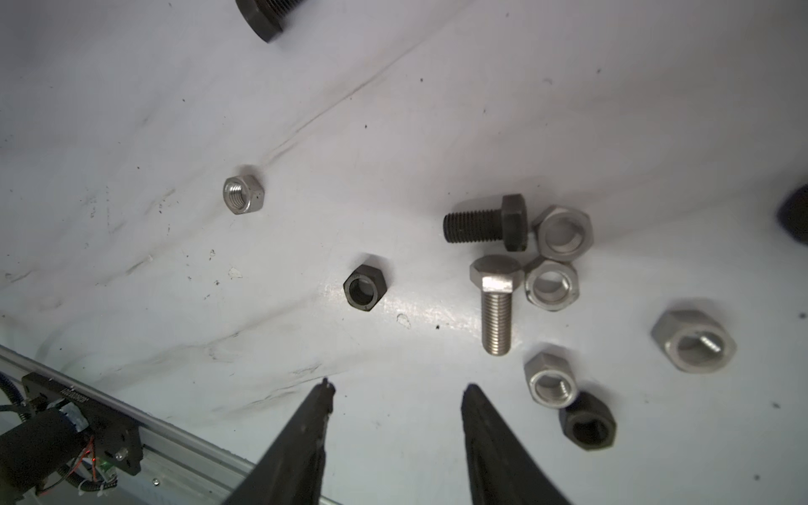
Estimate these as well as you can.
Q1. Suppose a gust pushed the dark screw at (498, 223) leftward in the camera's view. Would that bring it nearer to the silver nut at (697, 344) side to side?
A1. no

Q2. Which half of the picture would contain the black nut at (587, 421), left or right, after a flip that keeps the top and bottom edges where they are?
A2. left

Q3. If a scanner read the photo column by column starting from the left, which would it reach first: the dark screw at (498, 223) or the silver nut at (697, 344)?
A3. the dark screw

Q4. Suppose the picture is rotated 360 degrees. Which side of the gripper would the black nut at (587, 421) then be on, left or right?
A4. right

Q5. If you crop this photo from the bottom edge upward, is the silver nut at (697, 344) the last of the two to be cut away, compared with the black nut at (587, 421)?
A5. yes

